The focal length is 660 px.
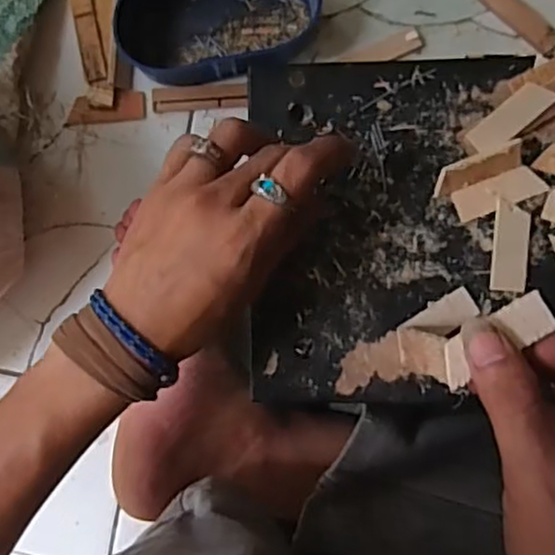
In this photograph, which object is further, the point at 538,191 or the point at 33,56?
the point at 33,56

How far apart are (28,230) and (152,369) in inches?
10.10

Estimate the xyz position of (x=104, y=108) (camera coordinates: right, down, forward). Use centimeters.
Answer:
(-14.2, -13.8, 52.3)

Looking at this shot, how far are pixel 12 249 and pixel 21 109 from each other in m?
0.114

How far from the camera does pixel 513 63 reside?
0.397 metres

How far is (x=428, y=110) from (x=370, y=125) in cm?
3.5

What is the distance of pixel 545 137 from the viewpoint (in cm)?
39.6

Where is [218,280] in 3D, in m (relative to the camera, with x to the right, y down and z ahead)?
(-0.029, 0.001, 0.312)

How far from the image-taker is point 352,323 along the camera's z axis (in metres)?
0.399

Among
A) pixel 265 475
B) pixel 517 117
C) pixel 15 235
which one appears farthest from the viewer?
pixel 15 235

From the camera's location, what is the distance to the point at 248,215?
1.004 feet

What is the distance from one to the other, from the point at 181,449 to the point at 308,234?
16.7 centimetres

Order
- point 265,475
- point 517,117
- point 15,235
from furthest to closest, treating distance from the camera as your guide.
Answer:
point 15,235 > point 265,475 > point 517,117

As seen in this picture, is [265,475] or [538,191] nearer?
[538,191]

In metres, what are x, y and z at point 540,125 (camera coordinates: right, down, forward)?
(0.150, -0.088, 0.391)

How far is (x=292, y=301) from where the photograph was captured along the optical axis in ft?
1.309

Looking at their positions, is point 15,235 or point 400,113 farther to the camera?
point 15,235

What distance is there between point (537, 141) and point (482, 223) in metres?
0.057

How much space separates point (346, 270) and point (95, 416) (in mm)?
166

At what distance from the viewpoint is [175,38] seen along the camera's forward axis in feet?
1.711

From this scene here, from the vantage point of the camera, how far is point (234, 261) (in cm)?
30.8

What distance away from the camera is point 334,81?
0.395 meters

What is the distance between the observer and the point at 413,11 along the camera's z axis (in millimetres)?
527
